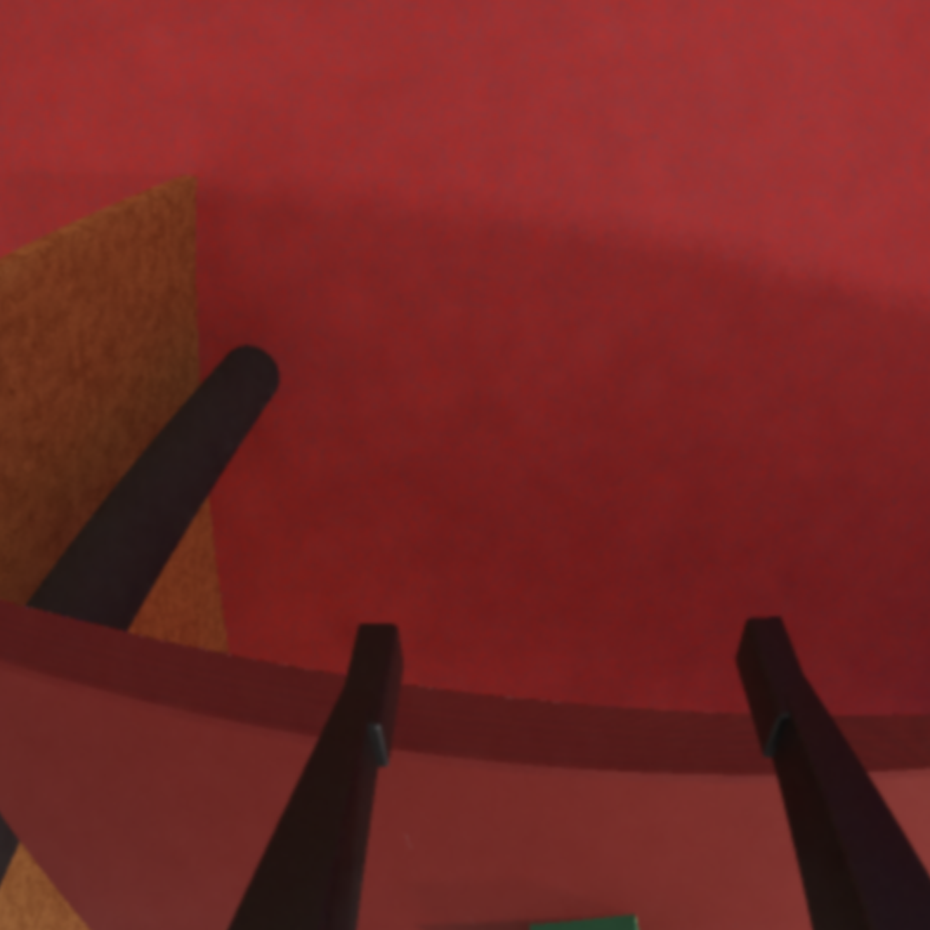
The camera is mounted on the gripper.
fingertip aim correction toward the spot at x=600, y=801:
2 centimeters right, then 10 centimeters down.
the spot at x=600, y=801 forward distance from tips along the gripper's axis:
3 centimeters.
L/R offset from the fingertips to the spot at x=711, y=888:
7 centimeters right.
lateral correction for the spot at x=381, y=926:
Left.
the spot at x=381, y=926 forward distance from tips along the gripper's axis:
3 centimeters.
